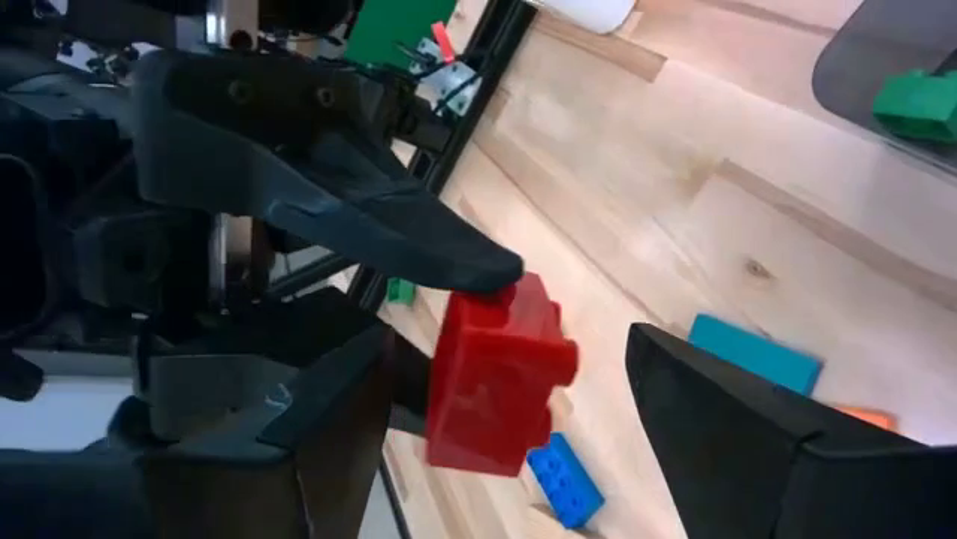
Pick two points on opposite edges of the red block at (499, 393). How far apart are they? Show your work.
True size ≈ 3.6 cm
Opposite edges: (487, 473), (517, 280)
Apparent size = √((517 − 487)² + (473 − 280)²) = 195 px
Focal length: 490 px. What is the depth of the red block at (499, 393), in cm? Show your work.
Depth = focal length × true size ÷ apparent size = 490 × 3.6 ÷ 195 = 9.0 cm
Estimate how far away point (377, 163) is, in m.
0.114
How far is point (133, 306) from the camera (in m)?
0.124
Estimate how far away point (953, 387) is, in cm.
22.8
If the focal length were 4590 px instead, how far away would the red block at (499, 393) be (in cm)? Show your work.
Depth = focal length × true size ÷ apparent size = 4590 × 3.6 ÷ 195 = 84.7 cm
